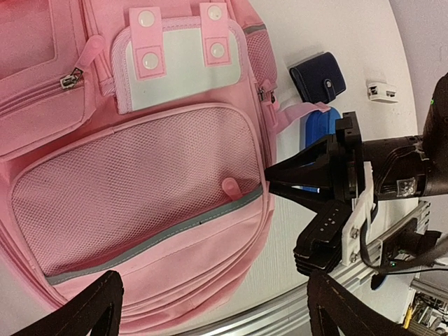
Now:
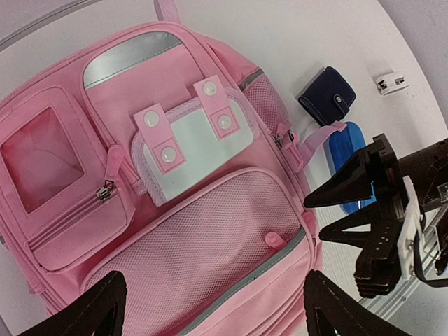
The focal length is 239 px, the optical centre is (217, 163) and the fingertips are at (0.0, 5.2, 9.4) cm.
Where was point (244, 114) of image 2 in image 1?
[238, 51]
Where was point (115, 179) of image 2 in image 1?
[85, 70]
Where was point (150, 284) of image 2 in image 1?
[86, 198]
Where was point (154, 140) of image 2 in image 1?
[141, 41]
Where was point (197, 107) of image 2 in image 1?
[195, 25]
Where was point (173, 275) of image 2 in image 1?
[115, 194]
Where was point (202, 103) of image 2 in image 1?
[201, 24]
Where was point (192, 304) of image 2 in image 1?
[127, 234]
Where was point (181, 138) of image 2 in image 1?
[168, 50]
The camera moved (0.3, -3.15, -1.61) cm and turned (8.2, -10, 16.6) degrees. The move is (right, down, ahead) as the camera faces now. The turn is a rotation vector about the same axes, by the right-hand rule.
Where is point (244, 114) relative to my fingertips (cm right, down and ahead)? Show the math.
Match in image 1: (238, 51)
Lens distortion: too large to triangulate
Estimated depth ~ 22.1 cm
Right of the camera = (x - centre x) * depth / focal length = (244 - 217) * 22.1 / 239 = 2.5 cm
Down from the camera = (y - centre y) * depth / focal length = (114 - 163) * 22.1 / 239 = -4.5 cm
Offset = (right, down, depth) - fingertips = (2.5, -4.5, 22.1) - (0.0, 5.2, 9.4) = (2.5, -9.7, 12.7) cm
Would the fingertips close on that exact spot? no
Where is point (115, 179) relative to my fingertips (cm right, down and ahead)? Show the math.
Match in image 1: (85, 70)
Lens distortion: too large to triangulate
Estimated depth ~ 18.0 cm
Right of the camera ~ -8.3 cm
Down from the camera ~ 1.3 cm
Offset = (right, down, depth) - fingertips = (-8.3, 1.3, 18.0) - (0.0, 5.2, 9.4) = (-8.3, -3.9, 8.6) cm
Would the fingertips close on that exact spot? no
